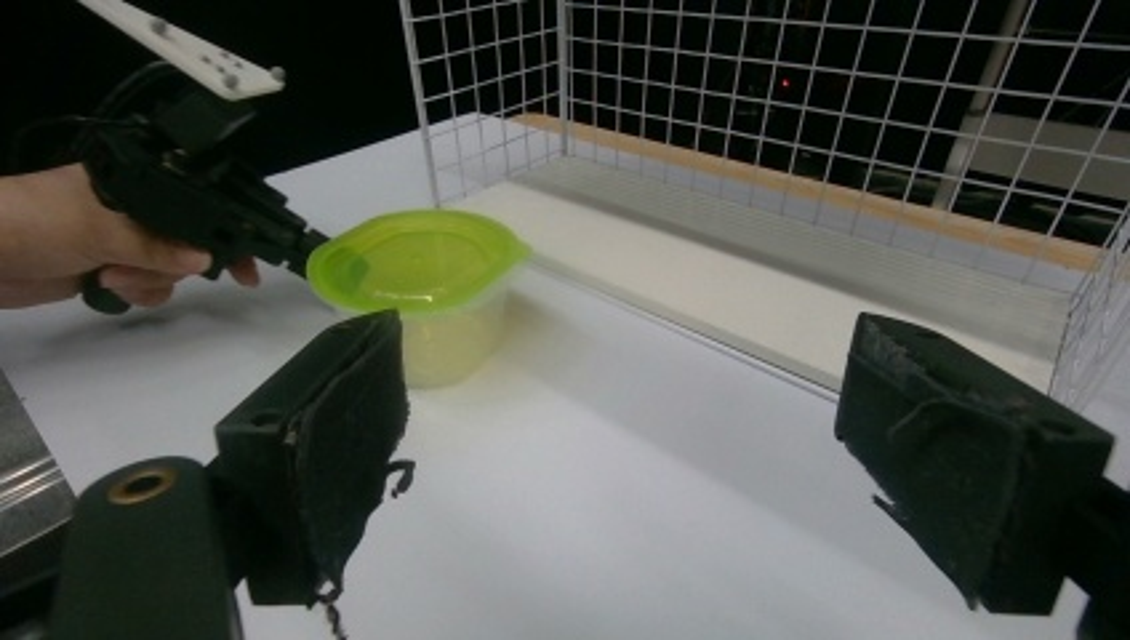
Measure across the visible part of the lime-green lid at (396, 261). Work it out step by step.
Actual size ≈ 11.4 cm
Endpoints: (310, 261), (518, 261)
Apparent size = 518 − 310 = 208 px
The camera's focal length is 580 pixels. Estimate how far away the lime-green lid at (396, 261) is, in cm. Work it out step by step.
Depth = focal length × actual size ÷ apparent size = 580 × 11.4 ÷ 208 = 31.8 cm
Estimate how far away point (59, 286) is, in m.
0.306
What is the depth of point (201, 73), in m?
0.257
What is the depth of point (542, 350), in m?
0.333
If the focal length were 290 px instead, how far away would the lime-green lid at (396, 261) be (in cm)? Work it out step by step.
Depth = focal length × actual size ÷ apparent size = 290 × 11.4 ÷ 208 = 15.9 cm
